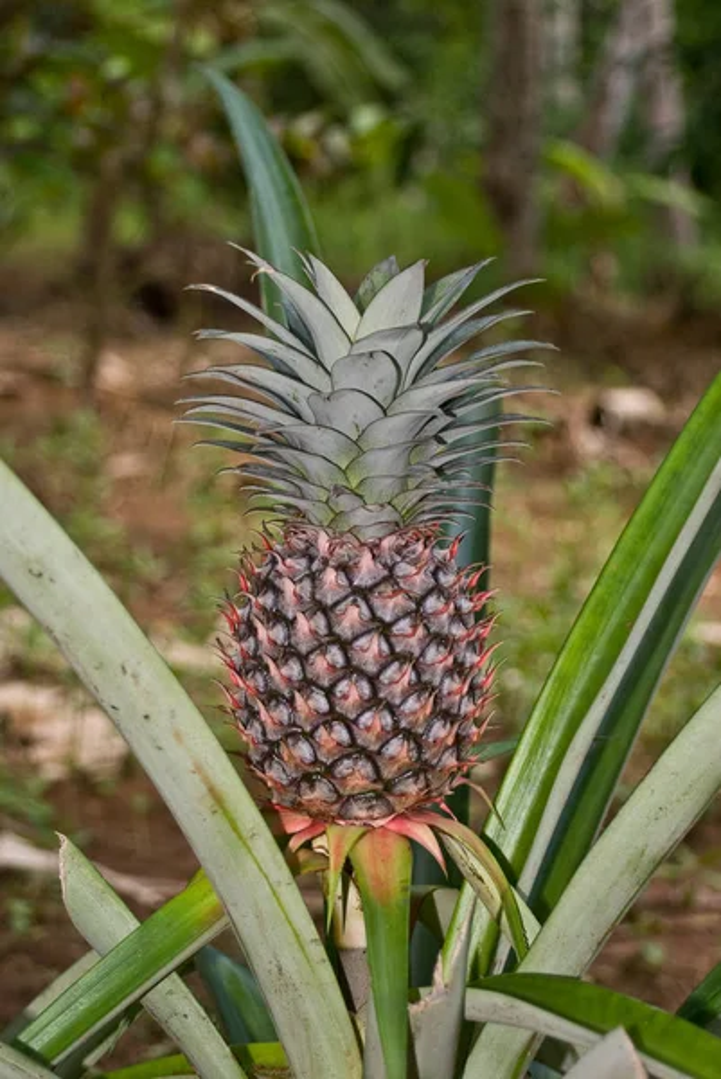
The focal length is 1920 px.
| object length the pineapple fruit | 0.26 meters |
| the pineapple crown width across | 0.17 meters |
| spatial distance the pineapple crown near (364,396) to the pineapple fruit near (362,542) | 0.07 meters |
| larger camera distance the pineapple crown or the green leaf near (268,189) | the green leaf |
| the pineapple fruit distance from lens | 0.89 meters |
